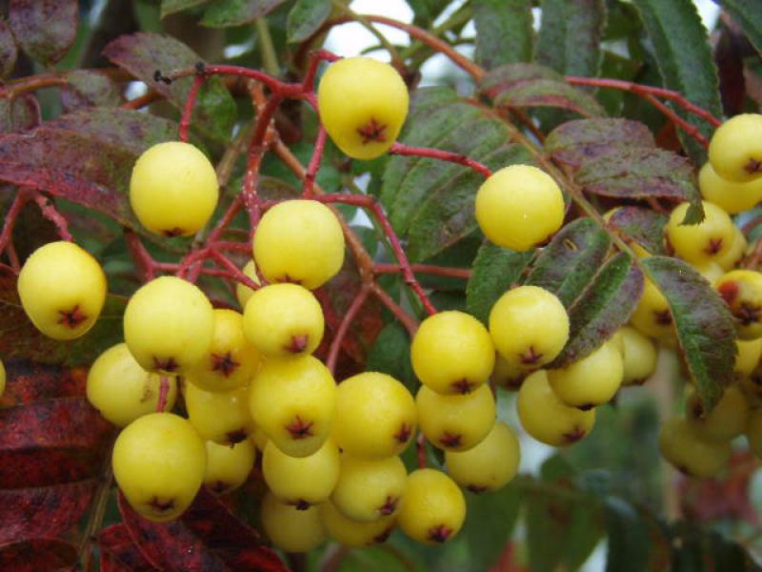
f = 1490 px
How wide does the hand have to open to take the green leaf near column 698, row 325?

0.6 cm

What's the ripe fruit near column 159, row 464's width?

0.9 cm

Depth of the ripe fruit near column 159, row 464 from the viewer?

14.8 cm

